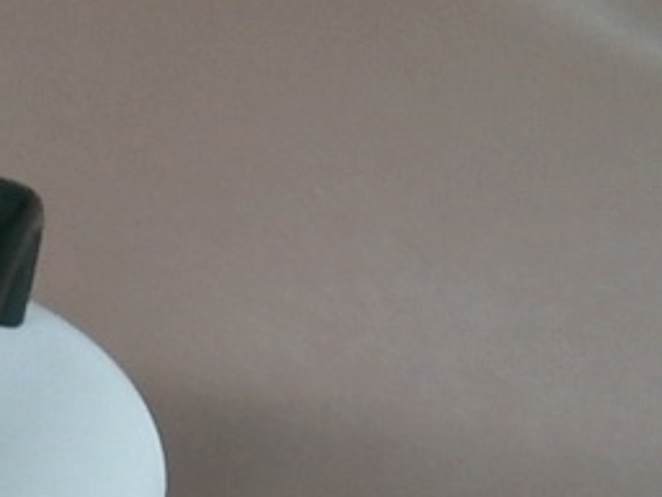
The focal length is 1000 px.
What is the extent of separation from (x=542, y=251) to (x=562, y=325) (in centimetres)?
4.3

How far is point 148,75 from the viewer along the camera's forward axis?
47.8 centimetres

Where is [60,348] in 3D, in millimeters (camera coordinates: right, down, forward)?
(-44, 16, 160)

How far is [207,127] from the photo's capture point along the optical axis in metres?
0.489

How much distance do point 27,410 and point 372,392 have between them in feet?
1.265

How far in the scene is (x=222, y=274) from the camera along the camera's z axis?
1.606 ft

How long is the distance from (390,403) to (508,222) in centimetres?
11.6

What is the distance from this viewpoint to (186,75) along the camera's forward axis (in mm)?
486

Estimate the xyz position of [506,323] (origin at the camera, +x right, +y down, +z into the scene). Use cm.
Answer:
(9.1, 4.1, 55.5)

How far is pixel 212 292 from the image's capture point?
48.6cm

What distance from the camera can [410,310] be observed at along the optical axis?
1.743 ft

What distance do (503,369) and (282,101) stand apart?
0.186 metres

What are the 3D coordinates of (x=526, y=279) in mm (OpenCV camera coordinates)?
(102, 18, 561)

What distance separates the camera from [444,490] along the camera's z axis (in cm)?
53.5

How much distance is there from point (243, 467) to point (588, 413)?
0.667 feet

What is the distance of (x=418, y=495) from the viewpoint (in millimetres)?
529

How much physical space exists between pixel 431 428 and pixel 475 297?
7.3cm

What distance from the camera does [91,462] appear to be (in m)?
0.148
